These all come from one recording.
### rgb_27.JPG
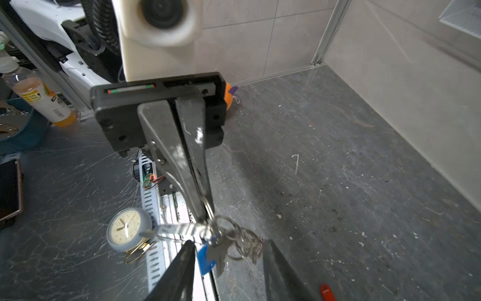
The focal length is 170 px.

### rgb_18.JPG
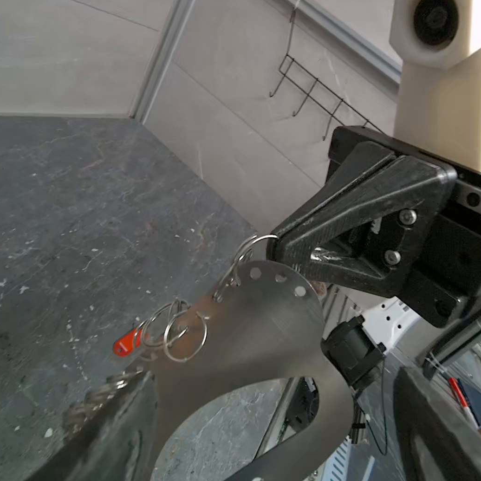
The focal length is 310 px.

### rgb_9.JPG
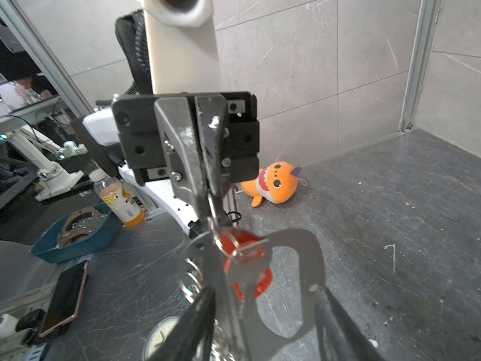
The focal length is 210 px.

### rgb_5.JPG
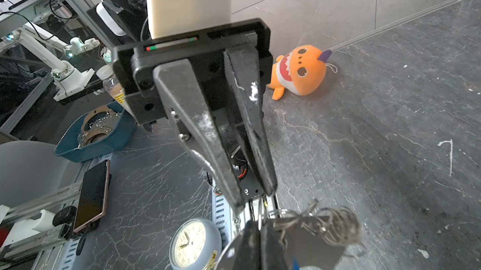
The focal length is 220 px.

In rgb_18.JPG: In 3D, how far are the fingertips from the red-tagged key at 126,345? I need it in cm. Approx. 39.4 cm.
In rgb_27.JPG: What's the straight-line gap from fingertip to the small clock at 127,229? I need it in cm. Approx. 37.2 cm.
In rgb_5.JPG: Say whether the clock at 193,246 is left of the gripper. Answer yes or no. Yes.
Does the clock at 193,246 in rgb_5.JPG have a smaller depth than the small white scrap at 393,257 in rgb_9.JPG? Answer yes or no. Yes.
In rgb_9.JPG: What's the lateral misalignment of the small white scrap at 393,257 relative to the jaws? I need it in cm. Right by 27.5 cm.
